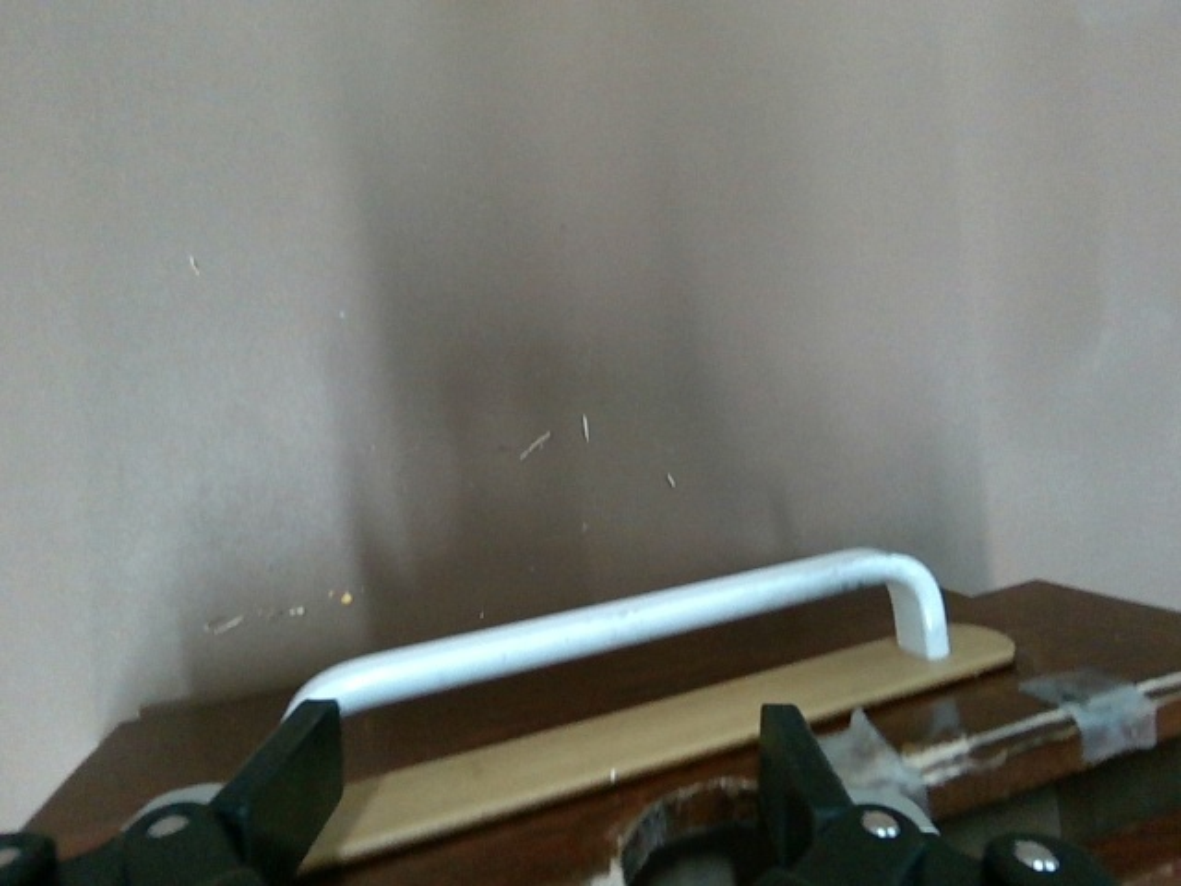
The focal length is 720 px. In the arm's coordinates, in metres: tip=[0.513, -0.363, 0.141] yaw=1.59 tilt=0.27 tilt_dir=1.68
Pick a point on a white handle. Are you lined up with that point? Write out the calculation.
White handle: pixel (628, 619)
Going straight down, the gripper lands at: (481, 576)
Offset right in the picture ~ 0.024 m
Offset up in the picture ~ 0.017 m (measured in the arm's xy plane; from this camera angle, the point appears below the landing spot)
Picture right, in the arm's axes = (cos(yaw), sin(yaw)) = (cos(1.59), sin(1.59)) = (-0.019, 1.000)
Picture up, in the arm's axes = (-sin(yaw), cos(yaw)) = (-1.000, -0.019)
Move = offset right * picture right + offset up * picture up = 0.024 * (-0.019, 1.000) + 0.017 * (-1.000, -0.019) = (-0.017, 0.024) m
Goal = tip + move = (0.513, -0.363) + (-0.017, 0.024) = (0.496, -0.339) m
Distance to move = sqrt((-0.017)**2 + 0.024**2) = 0.029 m
Lined up (within 0.02 m)? 0.029 >= 0.02, so no
